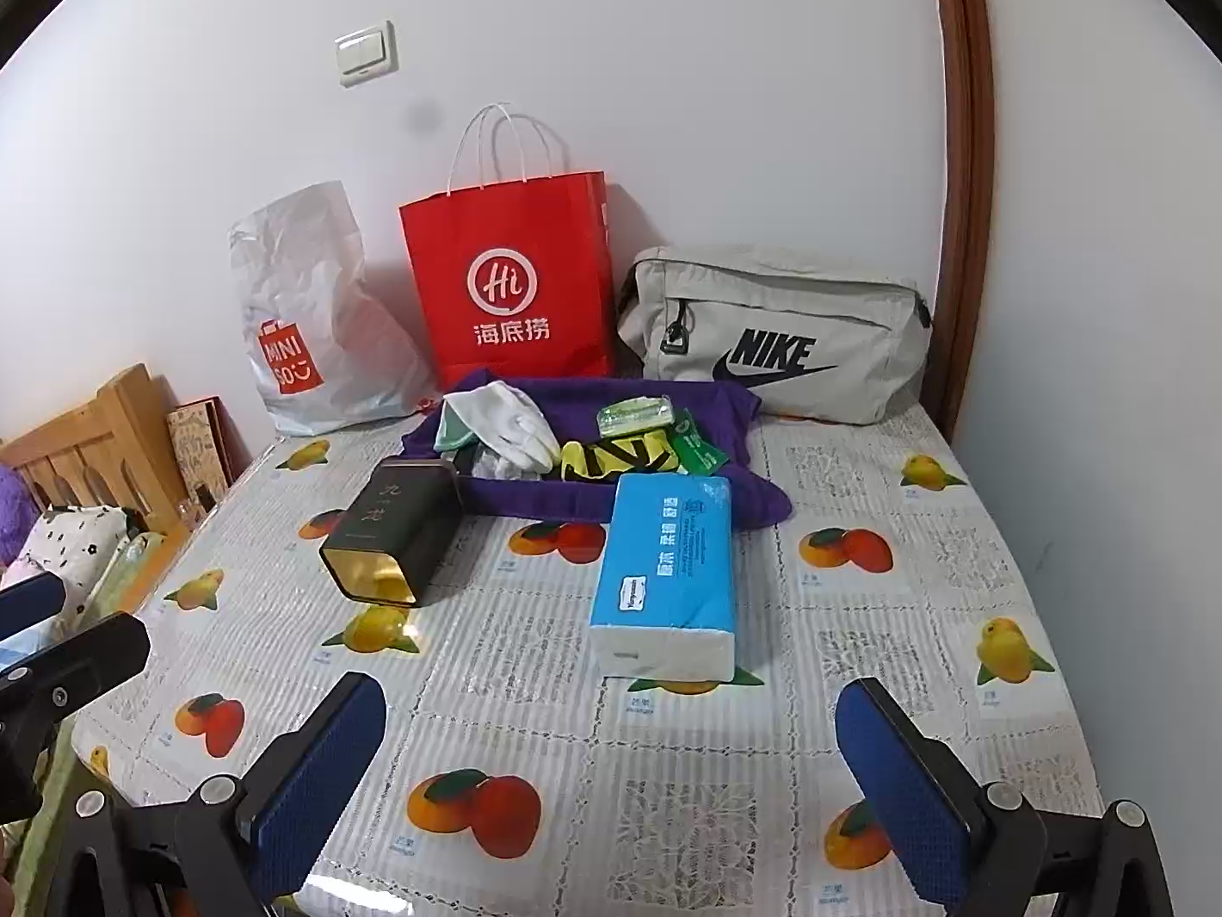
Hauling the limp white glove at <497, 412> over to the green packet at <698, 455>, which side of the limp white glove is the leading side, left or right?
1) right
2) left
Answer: 1
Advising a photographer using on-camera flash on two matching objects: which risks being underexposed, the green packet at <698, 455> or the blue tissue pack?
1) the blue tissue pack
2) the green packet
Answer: 2
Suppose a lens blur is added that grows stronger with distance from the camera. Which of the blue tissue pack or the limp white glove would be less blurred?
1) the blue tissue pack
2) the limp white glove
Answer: 1
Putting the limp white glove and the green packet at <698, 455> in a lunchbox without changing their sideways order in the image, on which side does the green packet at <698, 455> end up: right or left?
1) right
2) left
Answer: 1
